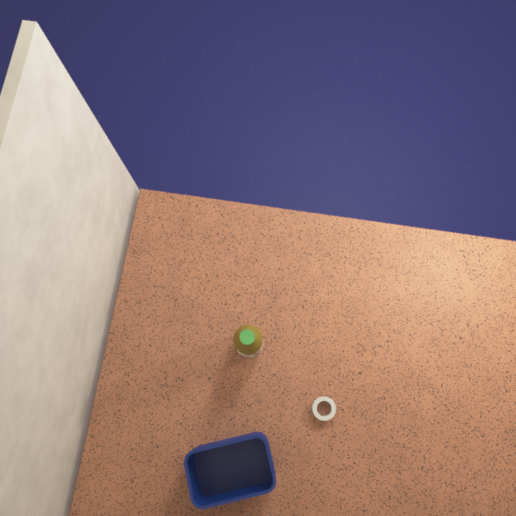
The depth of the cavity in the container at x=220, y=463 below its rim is 104 mm.
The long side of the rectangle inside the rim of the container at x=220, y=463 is 155 mm.
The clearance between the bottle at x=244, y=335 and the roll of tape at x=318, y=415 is 157 mm.
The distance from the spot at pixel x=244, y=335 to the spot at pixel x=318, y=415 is 251 mm.
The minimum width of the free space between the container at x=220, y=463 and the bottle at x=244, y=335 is 157 mm.
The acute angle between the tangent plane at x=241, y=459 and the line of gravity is 90 degrees.
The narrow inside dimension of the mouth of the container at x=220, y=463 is 97 mm.
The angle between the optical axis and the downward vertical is 14 degrees.
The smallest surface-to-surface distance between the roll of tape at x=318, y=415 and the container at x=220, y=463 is 111 mm.
